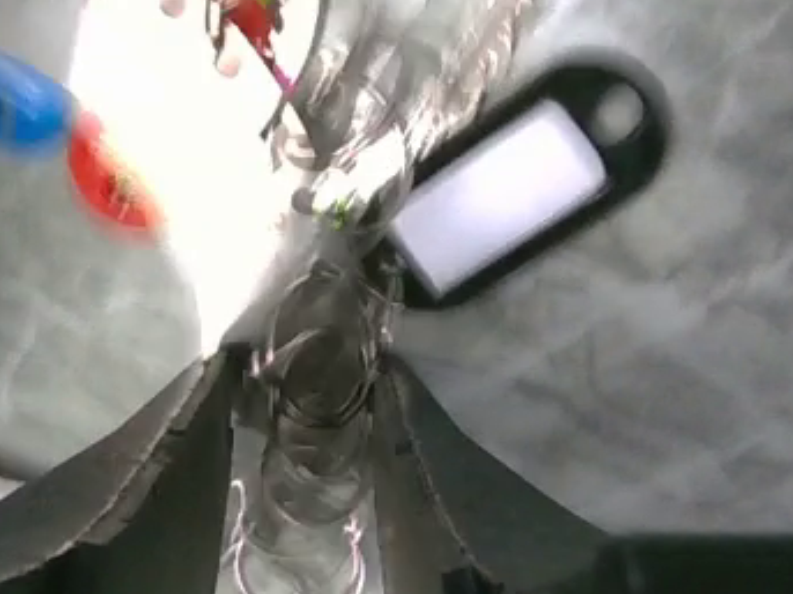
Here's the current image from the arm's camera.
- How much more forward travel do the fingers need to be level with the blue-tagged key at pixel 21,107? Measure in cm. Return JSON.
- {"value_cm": 3.7}
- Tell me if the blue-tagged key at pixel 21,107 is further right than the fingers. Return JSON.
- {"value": false}
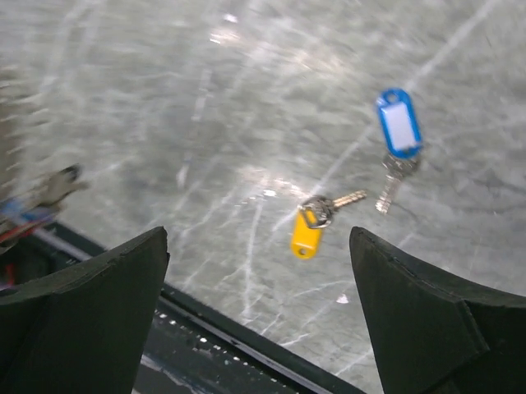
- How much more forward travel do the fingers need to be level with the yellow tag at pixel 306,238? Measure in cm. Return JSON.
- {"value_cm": 6.1}
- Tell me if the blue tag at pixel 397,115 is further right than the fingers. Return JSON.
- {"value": true}
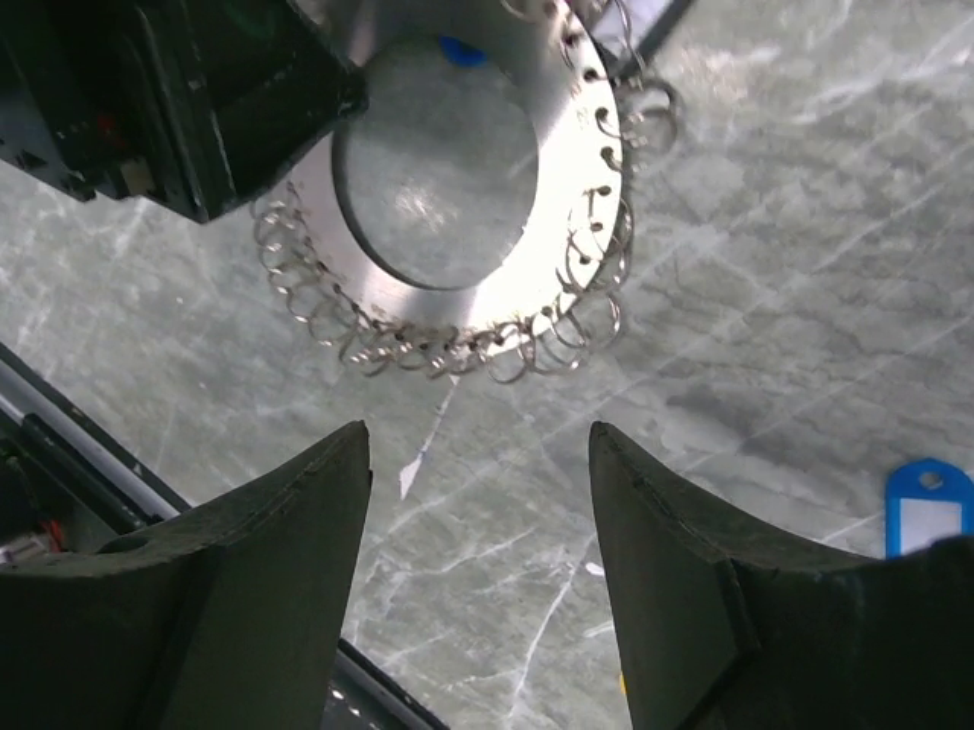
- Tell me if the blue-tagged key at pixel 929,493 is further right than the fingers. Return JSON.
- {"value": true}
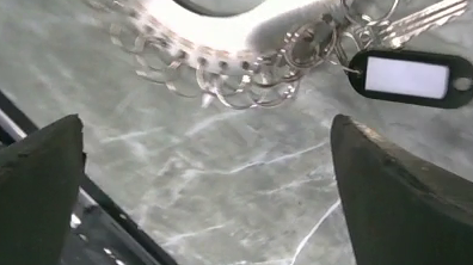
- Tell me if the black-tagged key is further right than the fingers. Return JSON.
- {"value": true}
